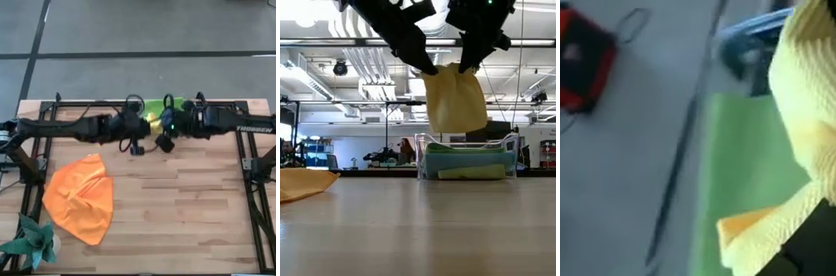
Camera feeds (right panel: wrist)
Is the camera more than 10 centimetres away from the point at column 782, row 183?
Yes.
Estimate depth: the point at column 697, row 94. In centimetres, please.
~202.5 centimetres.
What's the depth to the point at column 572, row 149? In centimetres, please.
~258.1 centimetres.
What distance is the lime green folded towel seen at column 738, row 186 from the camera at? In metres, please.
~0.368 metres.
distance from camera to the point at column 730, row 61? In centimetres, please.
~50.5 centimetres.
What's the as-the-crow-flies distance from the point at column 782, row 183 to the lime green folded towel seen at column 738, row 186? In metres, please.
~0.040 metres.
